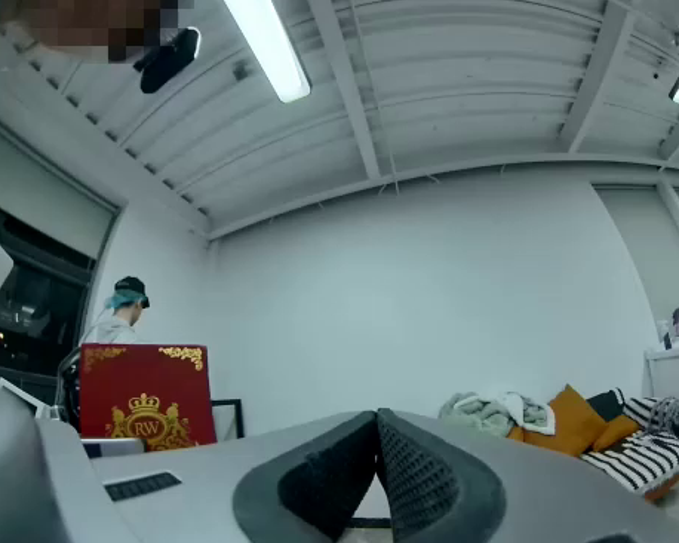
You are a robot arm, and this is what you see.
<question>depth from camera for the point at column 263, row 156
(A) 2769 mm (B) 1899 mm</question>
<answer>B</answer>
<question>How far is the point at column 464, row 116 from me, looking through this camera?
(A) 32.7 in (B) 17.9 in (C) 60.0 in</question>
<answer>C</answer>
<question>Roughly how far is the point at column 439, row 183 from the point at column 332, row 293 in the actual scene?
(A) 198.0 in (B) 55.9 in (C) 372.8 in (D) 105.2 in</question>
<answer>B</answer>
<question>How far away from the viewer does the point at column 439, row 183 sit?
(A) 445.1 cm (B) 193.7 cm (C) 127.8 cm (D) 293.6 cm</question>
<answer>B</answer>
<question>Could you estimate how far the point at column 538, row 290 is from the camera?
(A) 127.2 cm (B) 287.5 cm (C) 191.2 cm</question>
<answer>A</answer>
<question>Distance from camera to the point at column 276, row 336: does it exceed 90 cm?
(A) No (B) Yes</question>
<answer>B</answer>
